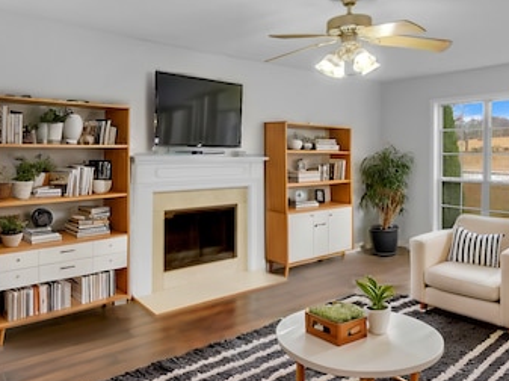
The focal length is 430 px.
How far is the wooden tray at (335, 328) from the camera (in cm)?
220.7
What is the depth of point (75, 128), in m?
3.410
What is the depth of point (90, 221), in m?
3.539
